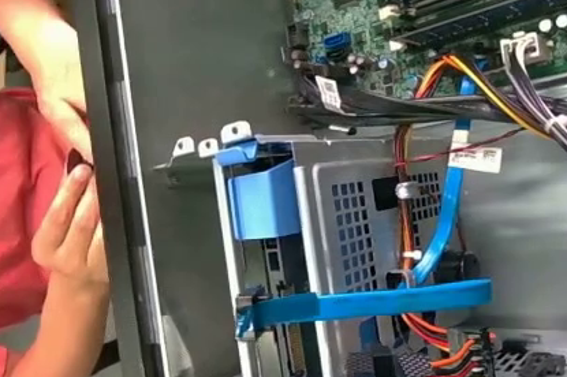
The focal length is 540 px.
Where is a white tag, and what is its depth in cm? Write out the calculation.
Pixel: (485, 159)
Edges: (448, 160), (500, 160)
Size in the image = 500 - 448 = 52 px
Actual size ≈ 2.5 cm
Distance = focal length · actual size / size in the image = 540 · 2.5 / 52 = 26.0 cm
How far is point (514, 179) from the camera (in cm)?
31.8
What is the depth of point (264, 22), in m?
0.357
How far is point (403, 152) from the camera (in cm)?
27.8
